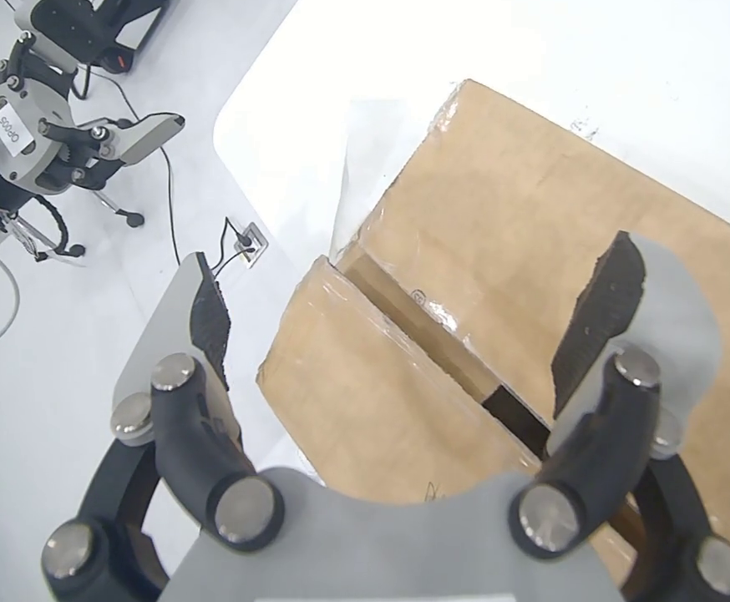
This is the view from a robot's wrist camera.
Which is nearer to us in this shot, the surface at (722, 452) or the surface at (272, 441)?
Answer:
the surface at (722, 452)
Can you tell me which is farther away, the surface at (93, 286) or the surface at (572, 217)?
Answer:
the surface at (93, 286)
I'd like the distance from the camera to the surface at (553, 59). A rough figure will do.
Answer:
approximately 32 cm
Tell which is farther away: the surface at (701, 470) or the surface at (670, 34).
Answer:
the surface at (670, 34)
